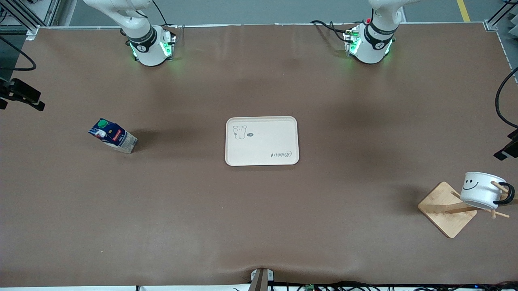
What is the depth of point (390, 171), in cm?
108.1
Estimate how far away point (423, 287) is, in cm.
94.1
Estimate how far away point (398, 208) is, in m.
1.027
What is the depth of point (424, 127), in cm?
115.0
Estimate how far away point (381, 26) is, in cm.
106.8
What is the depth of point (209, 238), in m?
1.006
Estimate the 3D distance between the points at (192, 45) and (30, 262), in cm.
111.1
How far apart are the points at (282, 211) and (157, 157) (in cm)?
56.4
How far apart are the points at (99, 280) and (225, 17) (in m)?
2.190
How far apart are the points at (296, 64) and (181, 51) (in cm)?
57.1
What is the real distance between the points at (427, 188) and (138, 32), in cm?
132.6
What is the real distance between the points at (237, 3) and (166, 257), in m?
2.287
